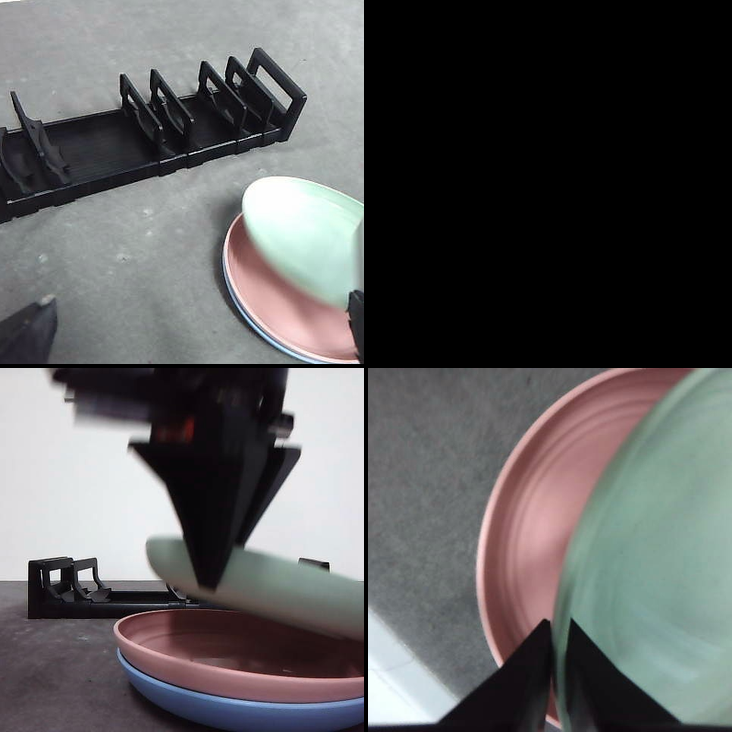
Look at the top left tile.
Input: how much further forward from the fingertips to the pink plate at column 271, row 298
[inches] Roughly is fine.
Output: I'd say 11 in.
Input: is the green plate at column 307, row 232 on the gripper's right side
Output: yes
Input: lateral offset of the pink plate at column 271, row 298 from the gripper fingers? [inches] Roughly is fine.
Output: Something like 3 in right.
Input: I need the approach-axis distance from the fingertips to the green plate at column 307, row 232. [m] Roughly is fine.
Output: About 0.30 m.
